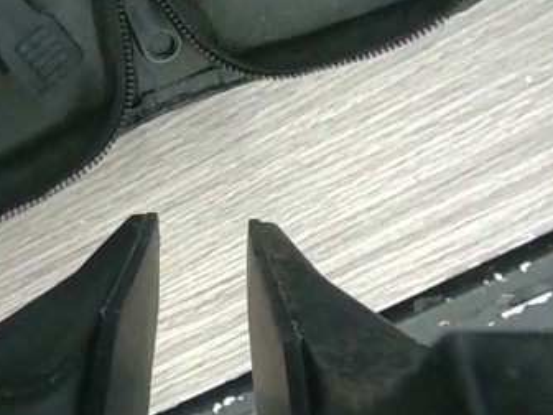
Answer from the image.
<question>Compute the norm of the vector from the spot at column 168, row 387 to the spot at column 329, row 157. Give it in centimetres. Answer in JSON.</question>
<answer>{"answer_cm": 10.2}</answer>
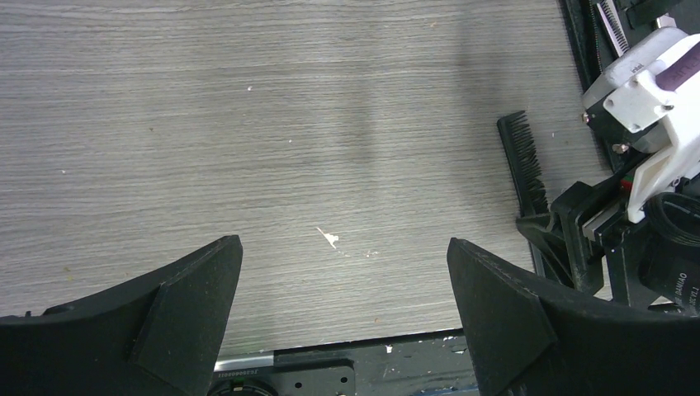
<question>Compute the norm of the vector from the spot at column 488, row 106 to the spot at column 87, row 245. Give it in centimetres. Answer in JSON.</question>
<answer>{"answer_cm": 32.1}</answer>
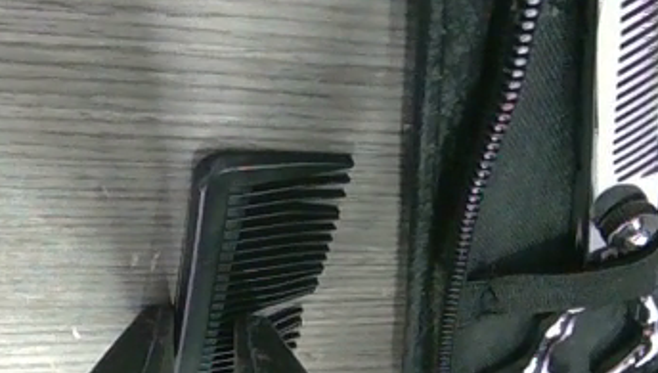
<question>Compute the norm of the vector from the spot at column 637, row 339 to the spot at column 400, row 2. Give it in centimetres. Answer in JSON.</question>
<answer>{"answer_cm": 10.0}</answer>
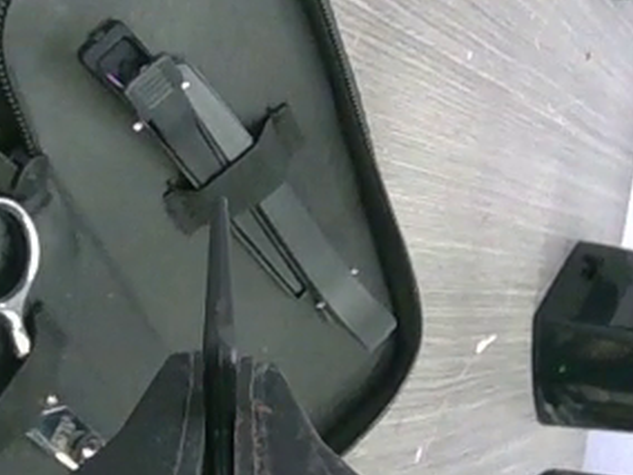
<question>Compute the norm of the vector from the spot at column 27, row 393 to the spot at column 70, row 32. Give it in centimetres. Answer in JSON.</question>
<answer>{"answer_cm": 8.7}</answer>
